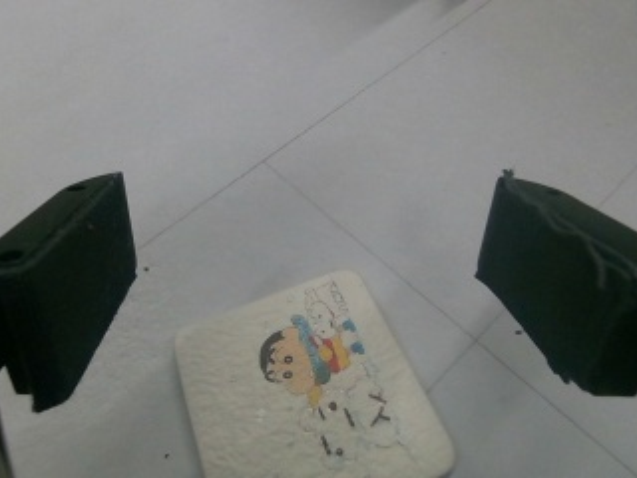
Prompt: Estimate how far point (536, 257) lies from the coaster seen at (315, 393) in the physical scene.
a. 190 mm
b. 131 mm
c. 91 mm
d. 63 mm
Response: d

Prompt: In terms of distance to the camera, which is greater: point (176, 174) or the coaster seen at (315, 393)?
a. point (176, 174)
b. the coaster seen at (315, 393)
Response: a

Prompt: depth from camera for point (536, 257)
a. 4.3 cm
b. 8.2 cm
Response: b

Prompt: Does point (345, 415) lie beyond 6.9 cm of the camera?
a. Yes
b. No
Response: a

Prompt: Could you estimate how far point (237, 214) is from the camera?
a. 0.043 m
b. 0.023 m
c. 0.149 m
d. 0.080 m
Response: c

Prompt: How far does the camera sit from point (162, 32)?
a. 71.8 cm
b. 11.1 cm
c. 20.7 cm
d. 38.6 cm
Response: c

